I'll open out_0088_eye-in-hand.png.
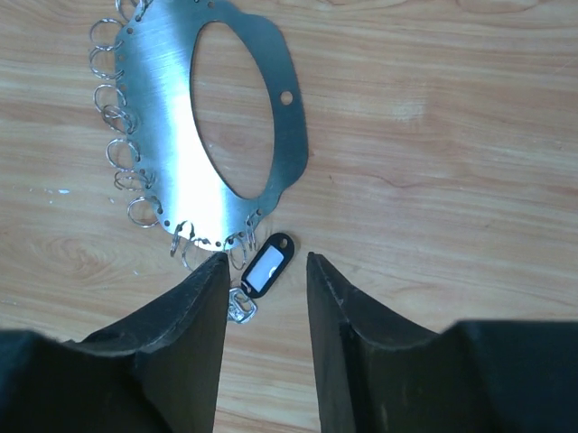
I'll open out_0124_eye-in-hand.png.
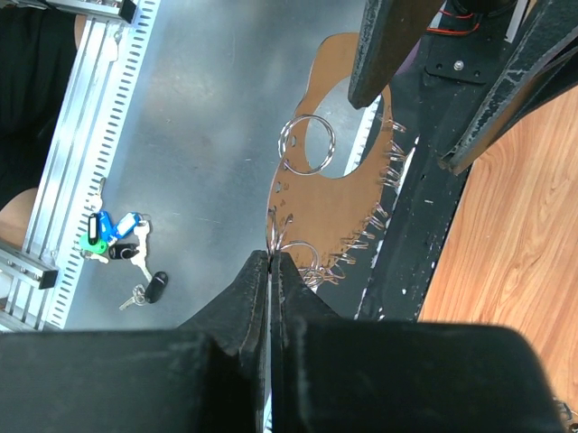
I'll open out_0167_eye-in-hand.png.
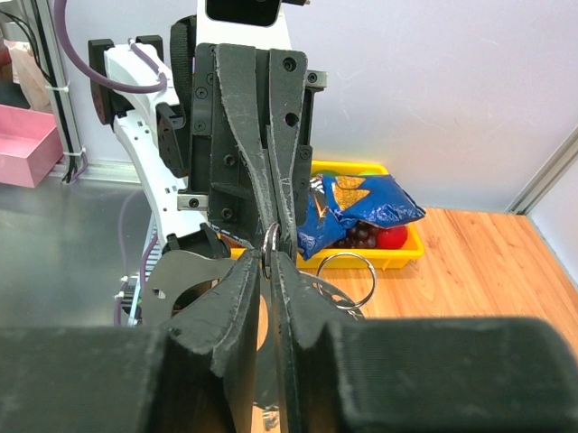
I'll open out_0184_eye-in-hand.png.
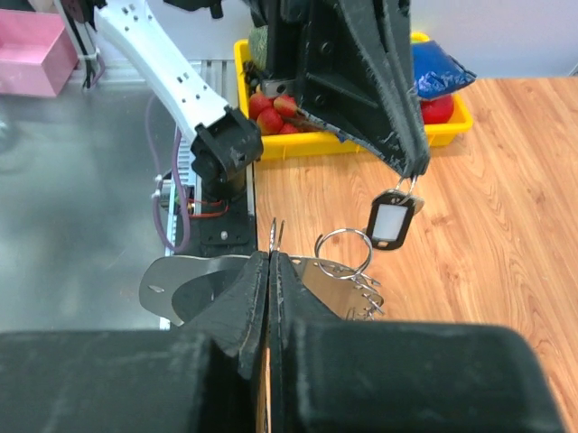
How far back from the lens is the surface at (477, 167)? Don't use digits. Sixty-seven centimetres
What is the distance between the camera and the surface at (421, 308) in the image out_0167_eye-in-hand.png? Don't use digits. Sixty-nine centimetres
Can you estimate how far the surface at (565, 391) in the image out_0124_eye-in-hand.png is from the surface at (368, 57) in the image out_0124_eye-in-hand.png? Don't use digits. Forty-four centimetres
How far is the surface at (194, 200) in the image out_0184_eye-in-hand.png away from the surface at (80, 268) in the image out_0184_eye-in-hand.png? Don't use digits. Nineteen centimetres
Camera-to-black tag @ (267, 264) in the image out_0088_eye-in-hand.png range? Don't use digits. Twenty-five centimetres
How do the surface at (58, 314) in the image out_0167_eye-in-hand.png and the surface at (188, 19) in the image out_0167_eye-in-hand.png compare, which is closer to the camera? The surface at (188, 19) in the image out_0167_eye-in-hand.png
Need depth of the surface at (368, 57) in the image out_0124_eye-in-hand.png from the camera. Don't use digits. Thirteen centimetres
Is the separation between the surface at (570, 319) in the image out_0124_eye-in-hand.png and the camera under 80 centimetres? Yep
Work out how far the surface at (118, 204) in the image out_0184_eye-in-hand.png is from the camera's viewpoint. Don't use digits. Fifty-eight centimetres
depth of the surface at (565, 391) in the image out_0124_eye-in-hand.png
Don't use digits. Forty-one centimetres
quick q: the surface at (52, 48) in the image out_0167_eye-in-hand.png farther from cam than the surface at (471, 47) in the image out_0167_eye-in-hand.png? Nope
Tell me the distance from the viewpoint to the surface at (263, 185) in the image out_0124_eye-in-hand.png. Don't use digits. Fifty centimetres
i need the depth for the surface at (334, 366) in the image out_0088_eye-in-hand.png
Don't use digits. Nine centimetres
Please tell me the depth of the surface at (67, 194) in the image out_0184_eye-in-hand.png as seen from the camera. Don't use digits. Fifty-eight centimetres
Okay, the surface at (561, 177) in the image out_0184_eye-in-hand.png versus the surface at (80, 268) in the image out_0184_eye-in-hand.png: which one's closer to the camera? The surface at (80, 268) in the image out_0184_eye-in-hand.png
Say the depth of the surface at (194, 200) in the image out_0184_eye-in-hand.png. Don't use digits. Fifty-nine centimetres
